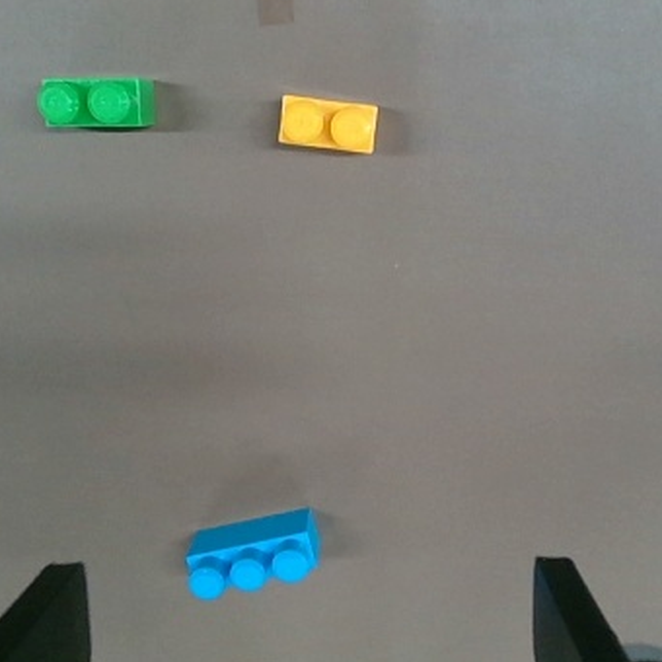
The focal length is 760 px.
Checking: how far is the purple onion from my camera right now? Purple onion not visible.
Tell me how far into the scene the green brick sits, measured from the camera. 47.7 centimeters.
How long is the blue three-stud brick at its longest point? 10.1 centimeters.
